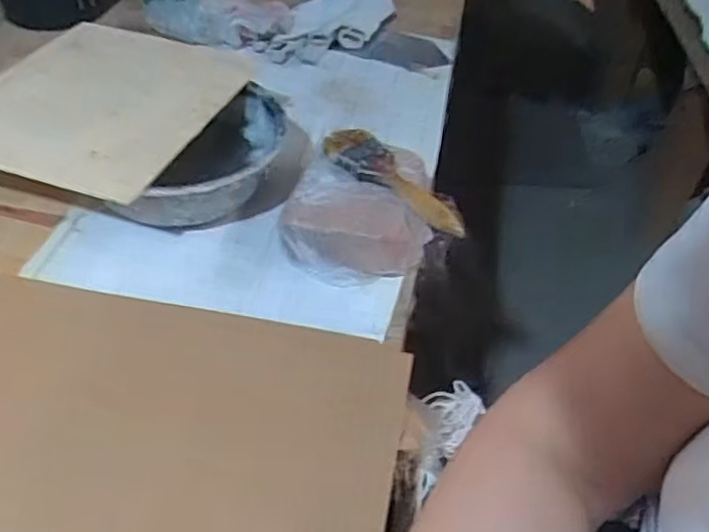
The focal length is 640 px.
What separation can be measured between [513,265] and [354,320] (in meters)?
1.152

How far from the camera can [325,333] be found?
560 mm

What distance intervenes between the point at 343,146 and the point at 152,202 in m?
0.190

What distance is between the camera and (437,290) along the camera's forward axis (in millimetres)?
1573

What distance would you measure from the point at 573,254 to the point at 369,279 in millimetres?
1196

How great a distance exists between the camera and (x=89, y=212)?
0.662 metres

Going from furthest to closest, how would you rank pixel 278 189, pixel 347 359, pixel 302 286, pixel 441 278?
1. pixel 441 278
2. pixel 278 189
3. pixel 302 286
4. pixel 347 359

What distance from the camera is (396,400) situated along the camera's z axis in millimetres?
524

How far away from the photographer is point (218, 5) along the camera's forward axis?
90.1 centimetres

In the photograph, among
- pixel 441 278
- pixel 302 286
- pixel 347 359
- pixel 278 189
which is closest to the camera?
pixel 347 359

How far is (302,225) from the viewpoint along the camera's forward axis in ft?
1.935

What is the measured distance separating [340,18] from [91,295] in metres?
0.545

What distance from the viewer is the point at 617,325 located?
0.333 m

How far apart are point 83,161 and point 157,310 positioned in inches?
6.07

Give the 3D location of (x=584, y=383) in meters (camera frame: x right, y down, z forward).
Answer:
(0.118, 0.060, 0.326)

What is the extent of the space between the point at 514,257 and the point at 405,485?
3.903ft

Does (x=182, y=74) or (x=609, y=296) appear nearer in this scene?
(x=182, y=74)

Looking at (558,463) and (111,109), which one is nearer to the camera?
(558,463)

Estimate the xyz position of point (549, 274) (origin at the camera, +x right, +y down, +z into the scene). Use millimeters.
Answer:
(510, 23, 1658)

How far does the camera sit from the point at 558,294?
1638 millimetres

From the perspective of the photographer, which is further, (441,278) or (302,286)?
(441,278)

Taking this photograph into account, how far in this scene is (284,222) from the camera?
59.6cm

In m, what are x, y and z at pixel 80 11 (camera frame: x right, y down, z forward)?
(-0.444, -0.412, 1.036)
